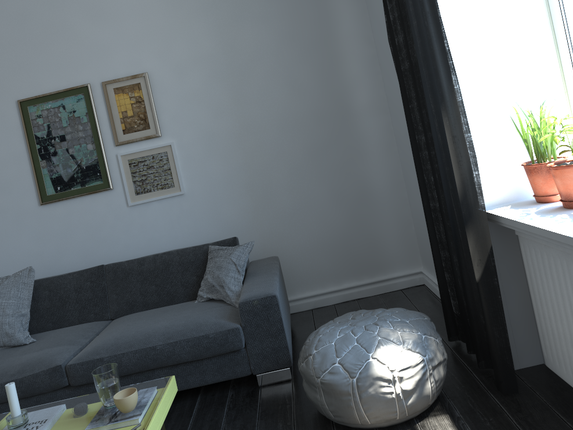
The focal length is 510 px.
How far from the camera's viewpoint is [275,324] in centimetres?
284

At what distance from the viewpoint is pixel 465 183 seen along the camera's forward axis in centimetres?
215

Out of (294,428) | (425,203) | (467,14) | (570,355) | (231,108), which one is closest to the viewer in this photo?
(570,355)

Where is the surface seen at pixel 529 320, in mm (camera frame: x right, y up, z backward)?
(1131, -484, -2448)

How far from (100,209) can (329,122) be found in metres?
1.87

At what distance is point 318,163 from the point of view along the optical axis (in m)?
3.89

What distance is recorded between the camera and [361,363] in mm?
2203

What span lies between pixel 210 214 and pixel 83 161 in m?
1.05

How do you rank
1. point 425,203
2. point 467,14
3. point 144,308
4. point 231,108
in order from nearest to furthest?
point 467,14 → point 425,203 → point 144,308 → point 231,108

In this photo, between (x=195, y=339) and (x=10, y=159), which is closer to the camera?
(x=195, y=339)

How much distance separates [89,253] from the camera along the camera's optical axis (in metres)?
3.96

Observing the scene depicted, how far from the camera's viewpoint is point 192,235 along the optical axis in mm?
3952

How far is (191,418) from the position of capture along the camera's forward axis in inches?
108

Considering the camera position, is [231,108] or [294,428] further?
[231,108]

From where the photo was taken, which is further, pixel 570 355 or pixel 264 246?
pixel 264 246

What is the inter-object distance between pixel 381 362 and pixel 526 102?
4.41 ft

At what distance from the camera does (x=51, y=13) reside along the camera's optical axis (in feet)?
12.2

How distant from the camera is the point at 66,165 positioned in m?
3.87

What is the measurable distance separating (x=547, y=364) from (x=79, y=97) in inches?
136

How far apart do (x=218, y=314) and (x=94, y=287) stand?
1080 millimetres

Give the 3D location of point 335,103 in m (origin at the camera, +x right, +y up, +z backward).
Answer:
(0.37, 0.85, -3.83)

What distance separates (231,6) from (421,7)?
2.06 meters

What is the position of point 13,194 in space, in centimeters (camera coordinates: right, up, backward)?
(-208, 16, -390)
